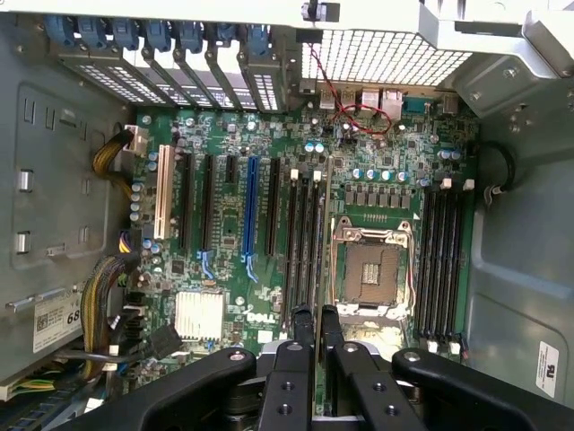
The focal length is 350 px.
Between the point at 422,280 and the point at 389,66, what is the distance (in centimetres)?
19.0

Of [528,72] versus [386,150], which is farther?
[386,150]

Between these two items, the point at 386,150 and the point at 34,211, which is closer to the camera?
the point at 34,211

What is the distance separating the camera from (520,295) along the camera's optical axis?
0.825 feet

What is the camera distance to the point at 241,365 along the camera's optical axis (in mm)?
97

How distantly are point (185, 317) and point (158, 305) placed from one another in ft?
0.105

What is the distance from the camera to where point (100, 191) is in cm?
29.7

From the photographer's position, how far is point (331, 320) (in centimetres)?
14.4

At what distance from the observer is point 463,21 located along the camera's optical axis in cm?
19.3

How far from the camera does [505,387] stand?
0.085 metres

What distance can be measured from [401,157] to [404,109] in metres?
0.044

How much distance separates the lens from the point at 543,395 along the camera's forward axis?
8.72 inches

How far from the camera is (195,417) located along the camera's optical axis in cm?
8.9

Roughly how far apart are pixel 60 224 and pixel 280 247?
17.8cm

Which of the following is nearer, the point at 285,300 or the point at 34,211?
the point at 34,211

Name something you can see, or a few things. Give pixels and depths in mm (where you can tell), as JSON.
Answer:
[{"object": "green motherboard", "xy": [225, 260], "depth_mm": 336}, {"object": "processor socket", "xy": [370, 269], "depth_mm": 330}, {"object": "ram", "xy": [324, 224]}]

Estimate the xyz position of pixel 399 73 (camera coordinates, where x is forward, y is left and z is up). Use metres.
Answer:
(0.269, -0.087, 0.112)

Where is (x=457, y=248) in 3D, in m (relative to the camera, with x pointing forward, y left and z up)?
(0.326, -0.159, -0.027)
